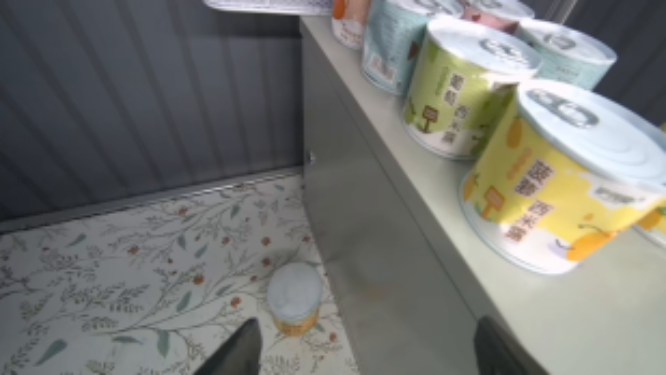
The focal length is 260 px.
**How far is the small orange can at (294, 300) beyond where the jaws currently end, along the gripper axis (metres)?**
0.197

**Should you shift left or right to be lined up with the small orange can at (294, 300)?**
left

